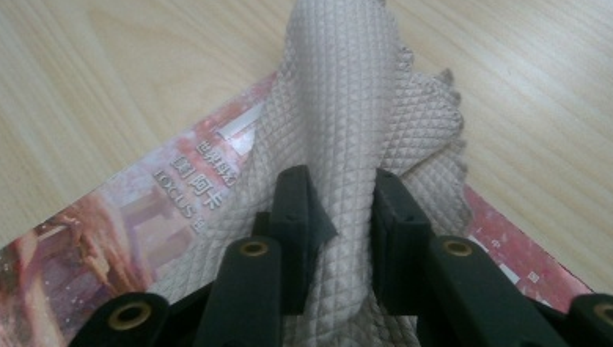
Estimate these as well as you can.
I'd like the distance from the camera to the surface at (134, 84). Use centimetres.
approx. 14.4 cm
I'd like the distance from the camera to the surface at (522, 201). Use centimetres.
approx. 13.1 cm
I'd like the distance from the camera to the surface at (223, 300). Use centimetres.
approx. 5.3 cm
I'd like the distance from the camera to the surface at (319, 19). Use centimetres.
approx. 9.8 cm
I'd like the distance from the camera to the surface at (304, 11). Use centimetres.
approx. 10.0 cm
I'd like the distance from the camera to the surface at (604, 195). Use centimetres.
approx. 13.5 cm
